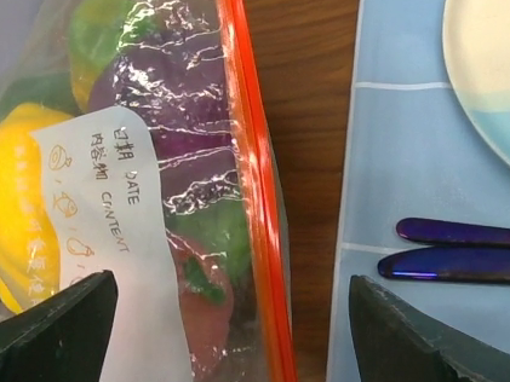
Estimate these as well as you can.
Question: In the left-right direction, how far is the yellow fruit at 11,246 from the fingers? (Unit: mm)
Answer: Left: 95 mm.

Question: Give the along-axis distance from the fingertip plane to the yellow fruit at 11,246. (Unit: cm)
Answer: Approx. 4 cm.

